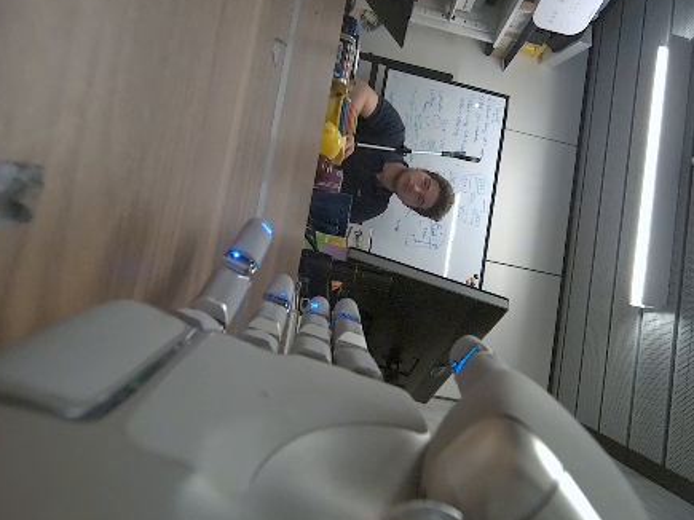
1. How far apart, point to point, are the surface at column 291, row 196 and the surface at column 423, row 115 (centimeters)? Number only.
196.6
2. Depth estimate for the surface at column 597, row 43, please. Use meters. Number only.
2.341
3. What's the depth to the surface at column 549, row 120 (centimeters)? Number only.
240.1
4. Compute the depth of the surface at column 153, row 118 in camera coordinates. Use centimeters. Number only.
14.2
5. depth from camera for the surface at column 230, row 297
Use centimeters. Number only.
12.7
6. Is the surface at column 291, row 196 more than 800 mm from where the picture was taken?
No
